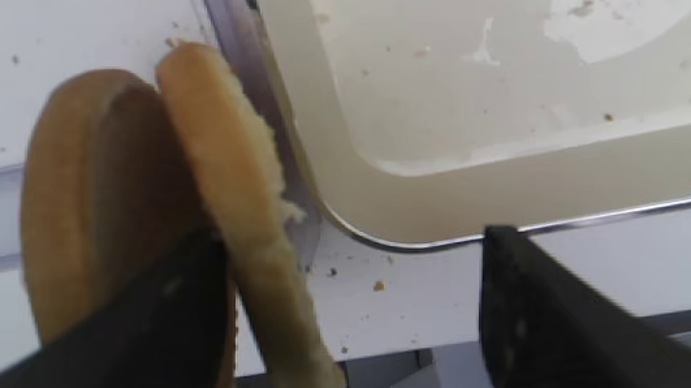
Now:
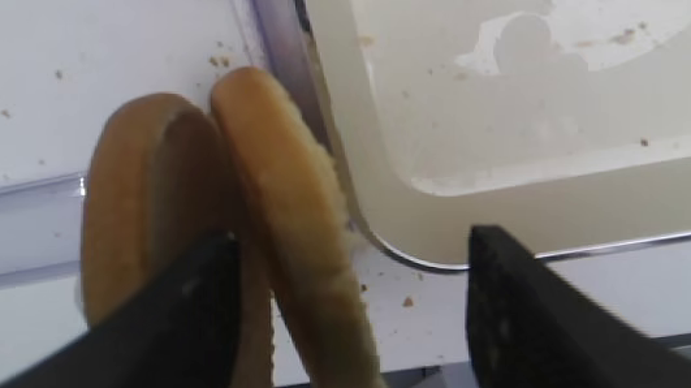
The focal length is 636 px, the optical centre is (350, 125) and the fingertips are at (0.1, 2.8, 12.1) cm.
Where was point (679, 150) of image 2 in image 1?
[649, 125]
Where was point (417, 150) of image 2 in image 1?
[379, 130]
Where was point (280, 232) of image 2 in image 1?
[212, 203]
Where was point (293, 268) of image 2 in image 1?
[227, 240]
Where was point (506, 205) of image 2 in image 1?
[478, 183]
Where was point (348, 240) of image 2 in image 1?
[281, 209]
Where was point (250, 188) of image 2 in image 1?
[188, 160]
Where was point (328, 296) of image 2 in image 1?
[261, 267]
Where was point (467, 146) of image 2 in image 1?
[433, 125]
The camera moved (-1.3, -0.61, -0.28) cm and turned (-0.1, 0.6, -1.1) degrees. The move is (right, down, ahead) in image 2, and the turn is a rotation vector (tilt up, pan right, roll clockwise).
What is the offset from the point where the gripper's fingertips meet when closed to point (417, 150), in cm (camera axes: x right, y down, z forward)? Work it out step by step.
Match in image 1: (379, 130)
Lens distortion: small
Corrected for the turn = (379, 130) rotated by (0.1, -0.6, 1.1) degrees = (372, 129)
Shift in x = 372 - 417 = -45 px
Pixels from centre = 372 - 350 = 22 px
Depth = (focal length × move right - pixels from centre × move ahead) / shift = (636 × (-1.3) - 22 × (-0.28)) / (-45) = (-826.8 - (-6.16)) / (-45) = -820.64 / (-45) = 18.2 cm
Right of the camera = (x - centre x) × depth / focal length = (417 - 350) × 18.2 / 636 = 1.9 cm
Down from the camera = (y - centre y) × depth / focal length = (150 - 125) × 18.2 / 636 = 0.7 cm
Offset = (right, down, depth) - fingertips = (1.9, 0.7, 18.2) - (0.1, 2.8, 12.1) = (1.8, -2.1, 6.1) cm
If I closed now, would that point be between the fingertips? no
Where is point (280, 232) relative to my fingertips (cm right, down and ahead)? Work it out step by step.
Match in image 1: (212, 203)
Lens distortion: small
Corrected for the turn = (212, 203) rotated by (0.1, -0.6, 1.1) degrees = (204, 199)
Shift in x = 204 - 280 = -76 px
Pixels from centre = 204 - 350 = -146 px
Depth = (focal length × move right - pixels from centre × move ahead) / shift = (636 × (-1.3) - (-146) × (-0.28)) / (-76) = (-826.8 - 40.88) / (-76) = -867.68 / (-76) = 11.4 cm
Right of the camera = (x - centre x) × depth / focal length = (280 - 350) × 11.4 / 636 = -1.3 cm
Down from the camera = (y - centre y) × depth / focal length = (232 - 125) × 11.4 / 636 = 1.9 cm
Offset = (right, down, depth) - fingertips = (-1.3, 1.9, 11.4) - (0.1, 2.8, 12.1) = (-1.4, -0.9, -0.7) cm
If I closed now, would that point be between the fingertips? maybe
